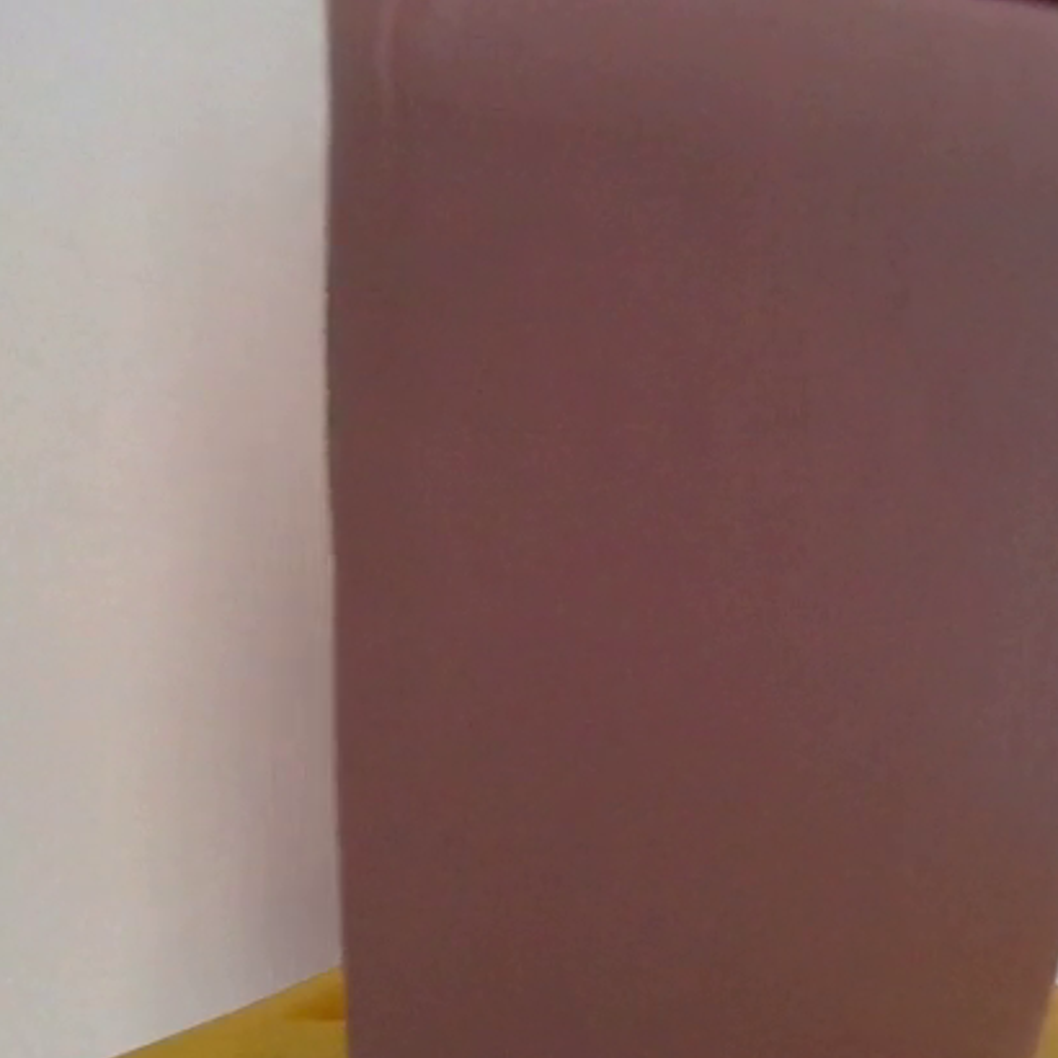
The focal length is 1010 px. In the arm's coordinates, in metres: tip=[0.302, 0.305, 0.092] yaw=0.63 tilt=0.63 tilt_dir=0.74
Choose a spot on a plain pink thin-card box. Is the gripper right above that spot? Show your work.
Plain pink thin-card box: at (767, 594)
Spot straight below the gripper: (350, 696)
Error right in the image ≈ -0.008 m (measured in the arm's xy plane; from this camera angle, the point appears right of the landing spot)
Error up in the image ≈ 0.049 m
Image right, in the arm's axes = (cos(yaw), sin(yaw)) = (cos(0.63), sin(0.63)) = (0.808, 0.589)
Image up, in the arm's axes = (-sin(yaw), cos(yaw)) = (-0.589, 0.808)
Move = error right * image right + error up * image up = -0.008 * (0.808, 0.589) + 0.049 * (-0.589, 0.808) = (-0.035, 0.035) m
Goal = tip + move = (0.302, 0.305) + (-0.035, 0.035) = (0.267, 0.340) m
Length of the move = sqrt((-0.035)^2 + 0.035^2) = 0.049 m
Lined up (within 0.02 m)? 0.049 >= 0.02, so no
